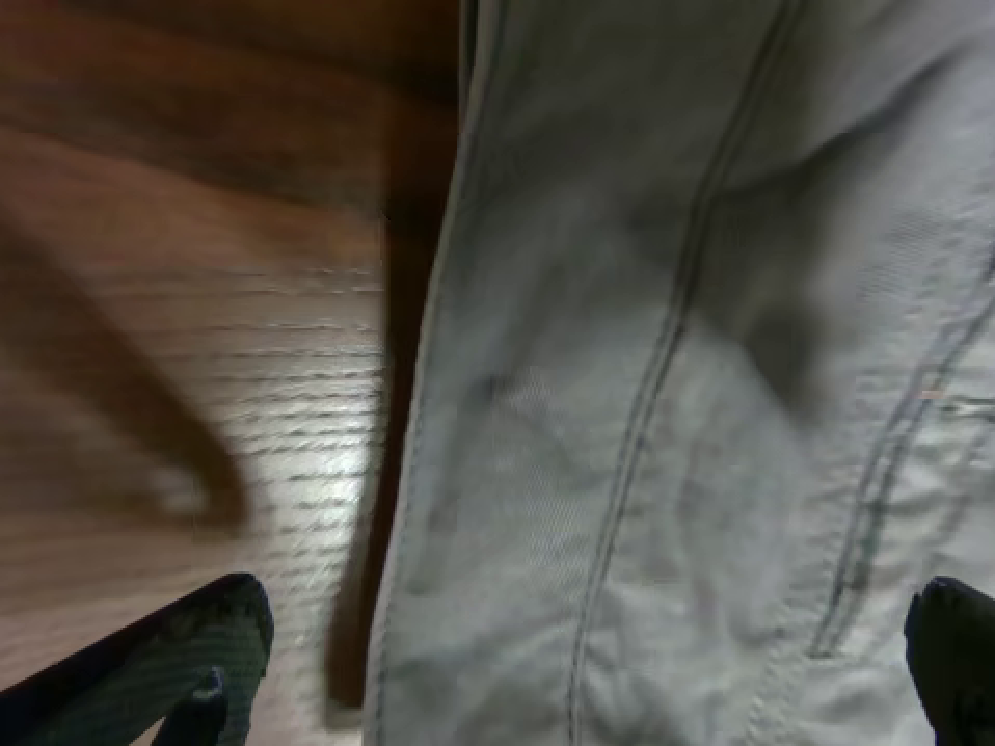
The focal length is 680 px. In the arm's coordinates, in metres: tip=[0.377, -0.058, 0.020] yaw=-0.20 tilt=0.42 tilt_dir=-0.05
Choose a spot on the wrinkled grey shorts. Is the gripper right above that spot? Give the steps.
Wrinkled grey shorts: pixel (836, 356)
Going straight down, the gripper lands at: (521, 503)
Error right in the image ≈ 0.067 m
Error up in the image ≈ 0.020 m
Image right, in the arm's axes = (cos(yaw), sin(yaw)) = (cos(-0.20), sin(-0.20)) = (0.980, -0.199)
Image up, in the arm's axes = (-sin(yaw), cos(yaw)) = (0.199, 0.980)
Move = error right * image right + error up * image up = 0.067 * (0.980, -0.199) + 0.020 * (0.199, 0.980) = (0.070, 0.006) m
Target = tip + move = (0.377, -0.058) + (0.070, 0.006) = (0.447, -0.052) m
Distance to move = sqrt(0.070^2 + 0.006^2) = 0.070 m
Lined up (within 0.02 m)? 0.070 >= 0.02, so no
